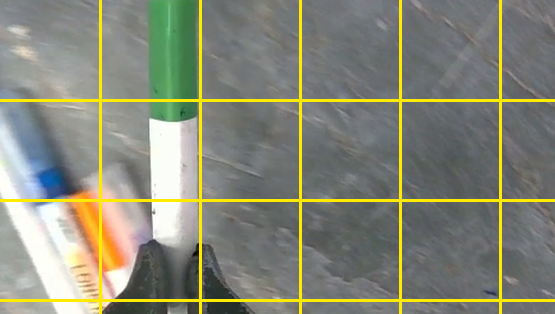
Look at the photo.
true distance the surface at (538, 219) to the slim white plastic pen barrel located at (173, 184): 12.1 cm
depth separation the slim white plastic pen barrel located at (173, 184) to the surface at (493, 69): 4.2 cm
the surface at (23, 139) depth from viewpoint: 17.0 cm
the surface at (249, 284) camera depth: 18.5 cm
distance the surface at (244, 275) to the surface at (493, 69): 10.5 cm
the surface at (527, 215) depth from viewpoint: 18.0 cm
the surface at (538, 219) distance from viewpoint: 18.1 cm
